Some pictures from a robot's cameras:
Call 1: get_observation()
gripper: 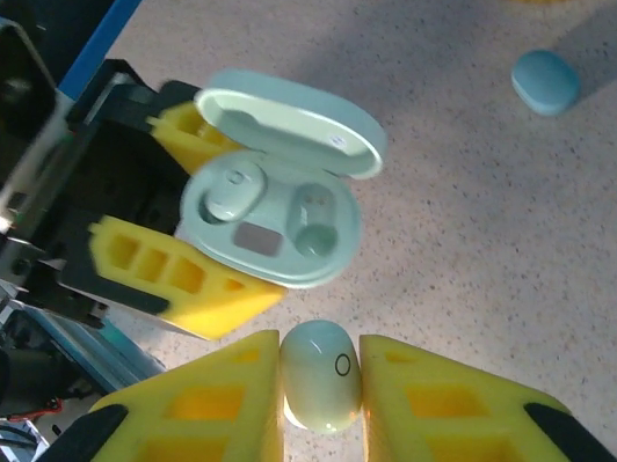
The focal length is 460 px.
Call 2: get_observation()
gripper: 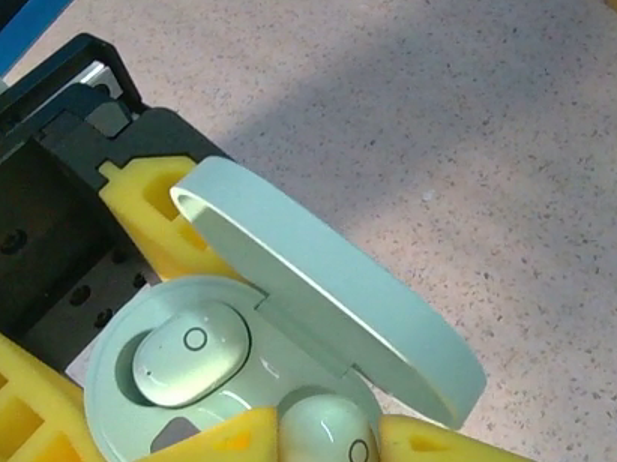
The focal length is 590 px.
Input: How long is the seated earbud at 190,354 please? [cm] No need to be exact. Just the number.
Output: 2
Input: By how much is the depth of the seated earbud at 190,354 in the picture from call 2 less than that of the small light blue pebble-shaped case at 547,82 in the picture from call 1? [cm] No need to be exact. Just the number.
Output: 27
